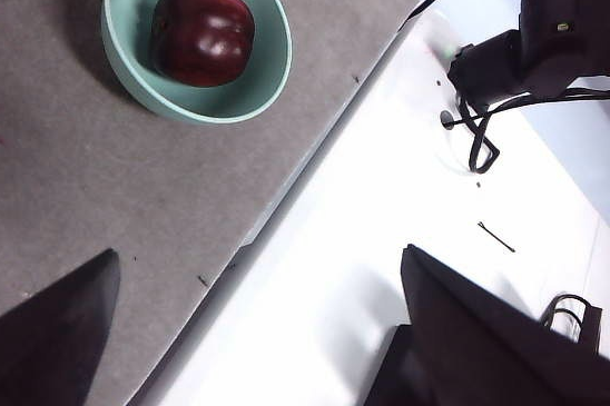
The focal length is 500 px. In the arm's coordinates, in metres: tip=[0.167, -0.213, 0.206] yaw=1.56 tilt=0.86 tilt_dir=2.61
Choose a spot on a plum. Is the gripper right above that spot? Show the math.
Plum: at (204, 36)
Going straight down, the gripper lands at: (92, 300)
Offset right in the picture ≈ 0.032 m
Offset up in the picture ≈ 0.142 m
Picture right, in the arm's axes = (cos(yaw), sin(yaw)) = (cos(1.56), sin(1.56)) = (0.011, 1.000)
Picture up, in the arm's axes = (-sin(yaw), cos(yaw)) = (-1.000, 0.011)
Move = offset right * picture right + offset up * picture up = 0.032 * (0.011, 1.000) + 0.142 * (-1.000, 0.011) = (-0.142, 0.034) m
Target = tip + move = (0.167, -0.213) + (-0.142, 0.034) = (0.025, -0.179) m
Length of the move = sqrt((-0.142)^2 + 0.034^2) = 0.146 m
Lined up (within 0.02 m)? 0.146 >= 0.02, so no
